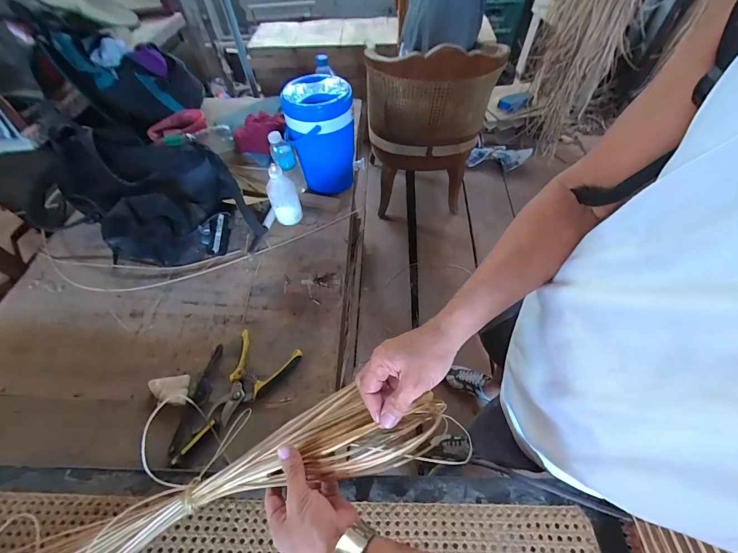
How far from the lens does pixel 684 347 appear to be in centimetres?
20.7

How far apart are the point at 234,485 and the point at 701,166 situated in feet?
1.808

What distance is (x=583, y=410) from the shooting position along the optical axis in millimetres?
308

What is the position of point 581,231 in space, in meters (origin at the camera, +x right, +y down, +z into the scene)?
(0.244, -0.052, 0.358)

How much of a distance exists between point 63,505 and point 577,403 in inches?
25.90

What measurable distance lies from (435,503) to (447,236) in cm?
135.5

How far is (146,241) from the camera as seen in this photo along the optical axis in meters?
0.724

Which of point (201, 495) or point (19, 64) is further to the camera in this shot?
point (19, 64)

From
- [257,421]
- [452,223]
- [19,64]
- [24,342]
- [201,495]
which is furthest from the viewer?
[452,223]

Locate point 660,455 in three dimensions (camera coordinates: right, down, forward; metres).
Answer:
(0.207, 0.127, 0.222)

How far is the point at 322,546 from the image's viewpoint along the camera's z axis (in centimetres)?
29.7

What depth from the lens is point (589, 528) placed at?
0.419 meters

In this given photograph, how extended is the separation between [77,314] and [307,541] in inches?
29.24

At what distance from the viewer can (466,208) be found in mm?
1691

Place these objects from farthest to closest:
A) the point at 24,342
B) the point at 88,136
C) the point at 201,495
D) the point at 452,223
the point at 452,223
the point at 88,136
the point at 24,342
the point at 201,495

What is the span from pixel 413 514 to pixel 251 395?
0.347m

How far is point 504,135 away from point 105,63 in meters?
2.013

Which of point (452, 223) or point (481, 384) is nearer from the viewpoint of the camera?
point (481, 384)

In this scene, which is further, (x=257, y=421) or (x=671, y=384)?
(x=257, y=421)

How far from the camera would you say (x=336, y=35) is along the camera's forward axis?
1.731 meters

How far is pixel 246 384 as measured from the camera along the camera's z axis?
24.02 inches

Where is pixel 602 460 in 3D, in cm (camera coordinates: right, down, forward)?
(21.7, 17.1, 29.1)

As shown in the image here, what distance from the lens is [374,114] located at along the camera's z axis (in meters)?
1.324
